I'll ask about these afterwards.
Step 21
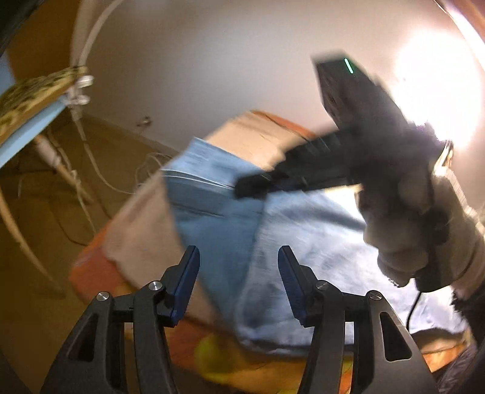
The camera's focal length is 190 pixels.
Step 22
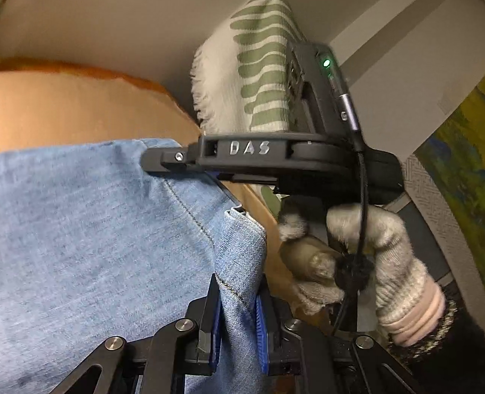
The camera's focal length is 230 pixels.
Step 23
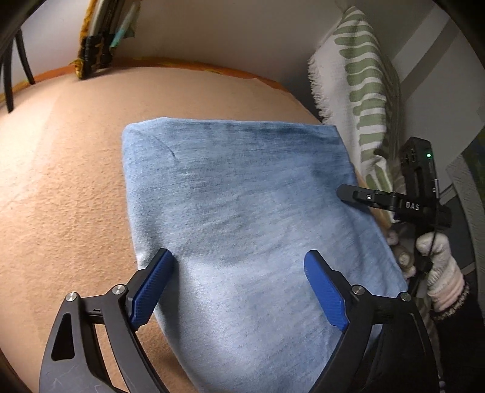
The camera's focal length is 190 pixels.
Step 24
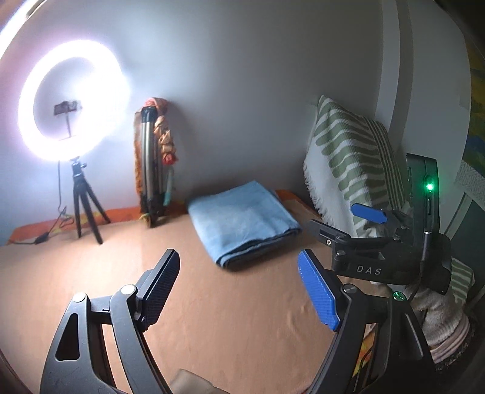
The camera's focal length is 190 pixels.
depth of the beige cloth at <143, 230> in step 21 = 17.0 centimetres
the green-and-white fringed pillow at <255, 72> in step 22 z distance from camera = 51.3 centimetres
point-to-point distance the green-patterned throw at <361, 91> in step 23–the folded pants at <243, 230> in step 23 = 51.4 centimetres
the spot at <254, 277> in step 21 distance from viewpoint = 16.4 centimetres
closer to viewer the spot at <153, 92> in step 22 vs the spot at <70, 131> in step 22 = the spot at <70, 131> in step 22
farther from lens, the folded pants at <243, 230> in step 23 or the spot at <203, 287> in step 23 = the folded pants at <243, 230> in step 23
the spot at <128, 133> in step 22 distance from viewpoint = 34.2 centimetres
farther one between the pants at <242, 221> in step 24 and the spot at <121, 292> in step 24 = the pants at <242, 221> in step 24
